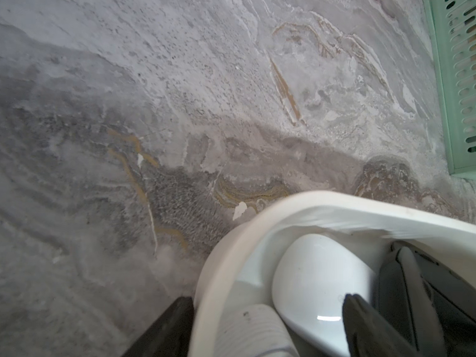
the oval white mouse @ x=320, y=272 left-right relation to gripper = right
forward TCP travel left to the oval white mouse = 30 mm
